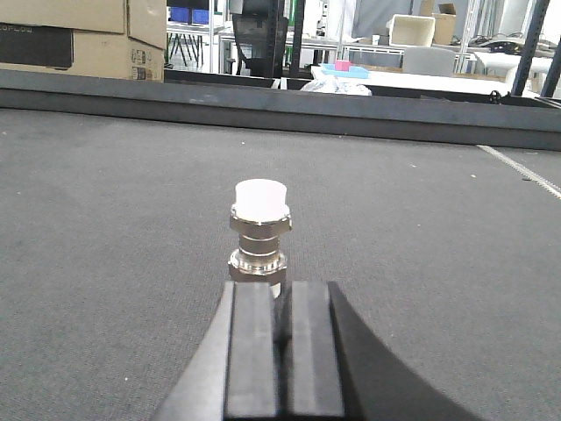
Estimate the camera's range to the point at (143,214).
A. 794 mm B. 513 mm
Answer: B
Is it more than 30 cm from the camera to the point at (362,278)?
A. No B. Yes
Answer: B
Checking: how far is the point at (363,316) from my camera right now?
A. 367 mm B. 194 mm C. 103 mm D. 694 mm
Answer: A
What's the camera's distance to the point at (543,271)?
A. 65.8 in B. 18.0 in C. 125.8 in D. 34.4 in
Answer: B
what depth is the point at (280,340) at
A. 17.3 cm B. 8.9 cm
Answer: B
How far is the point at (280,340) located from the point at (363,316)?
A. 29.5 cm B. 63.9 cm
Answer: A
